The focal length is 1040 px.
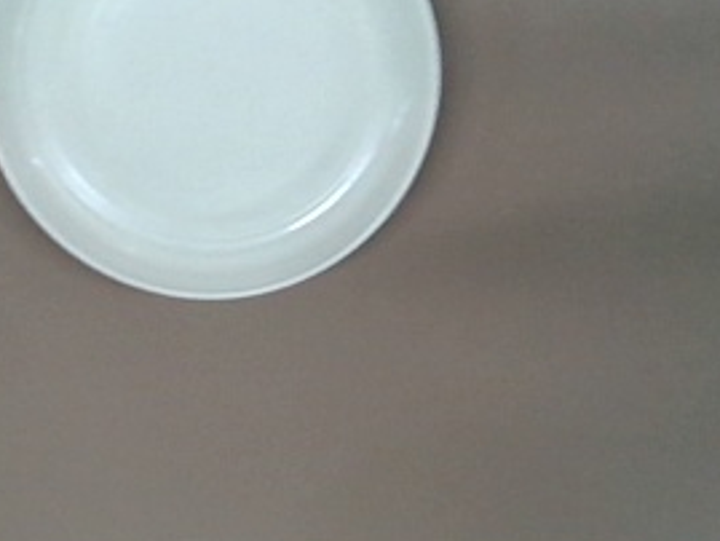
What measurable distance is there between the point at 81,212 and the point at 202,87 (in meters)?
0.080

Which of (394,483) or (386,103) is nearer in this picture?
(386,103)

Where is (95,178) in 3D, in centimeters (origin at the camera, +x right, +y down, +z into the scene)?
(-12.3, -4.3, 46.7)

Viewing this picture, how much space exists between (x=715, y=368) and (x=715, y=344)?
13 mm

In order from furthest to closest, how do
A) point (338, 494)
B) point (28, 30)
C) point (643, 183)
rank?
point (338, 494), point (643, 183), point (28, 30)

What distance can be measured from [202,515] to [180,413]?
0.062 metres

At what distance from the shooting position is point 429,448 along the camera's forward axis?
54.1cm

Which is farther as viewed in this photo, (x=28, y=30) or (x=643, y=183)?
(x=643, y=183)

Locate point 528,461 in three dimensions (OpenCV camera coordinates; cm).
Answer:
(8.4, 9.8, 54.8)

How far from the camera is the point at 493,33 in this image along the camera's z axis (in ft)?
1.531

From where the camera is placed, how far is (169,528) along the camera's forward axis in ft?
1.796

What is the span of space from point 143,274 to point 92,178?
50mm

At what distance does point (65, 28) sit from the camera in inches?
17.32

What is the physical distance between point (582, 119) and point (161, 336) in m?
0.223

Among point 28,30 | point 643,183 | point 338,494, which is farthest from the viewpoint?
point 338,494

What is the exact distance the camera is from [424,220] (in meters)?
0.496

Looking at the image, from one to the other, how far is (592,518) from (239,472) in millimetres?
186

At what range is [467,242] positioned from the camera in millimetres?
502

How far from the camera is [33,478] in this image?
53.0cm

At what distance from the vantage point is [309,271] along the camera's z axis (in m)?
0.477

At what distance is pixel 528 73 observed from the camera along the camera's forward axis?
1.558 feet

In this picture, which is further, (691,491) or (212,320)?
(691,491)

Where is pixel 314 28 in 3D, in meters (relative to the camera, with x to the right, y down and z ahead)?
(-0.021, -0.107, 0.454)
